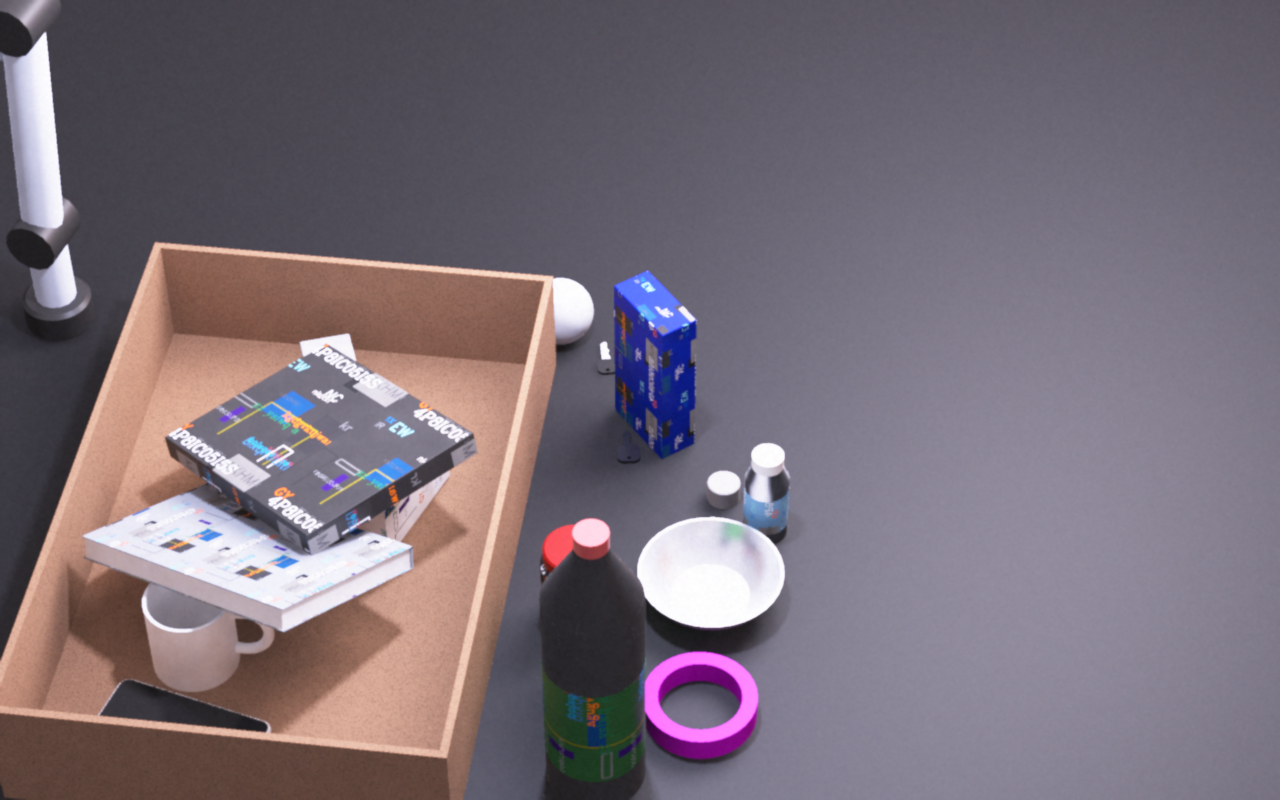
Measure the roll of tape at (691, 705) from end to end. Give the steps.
Actual size ≈ 9.8 cm
Endpoints: (646, 705), (756, 705)
Size in pixels = 756 - 646 = 110 px
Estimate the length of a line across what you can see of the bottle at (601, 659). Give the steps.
Actual size ≈ 8.5 cm
Endpoints: (542, 660), (644, 659)
Size in pixels = sqrt((644 - 542)^2 + (660 - 659)^2) = 102 px
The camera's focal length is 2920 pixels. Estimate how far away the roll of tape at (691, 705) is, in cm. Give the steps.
Depth = focal length * actual size / size in pixels = 2920 * 9.8 / 110 = 260.1 cm
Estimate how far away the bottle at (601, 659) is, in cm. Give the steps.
Depth = focal length * actual size / size in pixels = 2920 * 8.5 / 102 = 243.3 cm
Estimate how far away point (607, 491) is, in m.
2.82
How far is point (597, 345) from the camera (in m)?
2.96
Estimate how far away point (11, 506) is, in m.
2.81
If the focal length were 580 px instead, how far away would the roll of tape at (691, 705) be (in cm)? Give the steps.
Depth = focal length * actual size / size in pixels = 580 * 9.8 / 110 = 51.7 cm
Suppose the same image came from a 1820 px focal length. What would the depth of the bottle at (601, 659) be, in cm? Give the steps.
Depth = focal length * actual size / size in pixels = 1820 * 8.5 / 102 = 151.7 cm
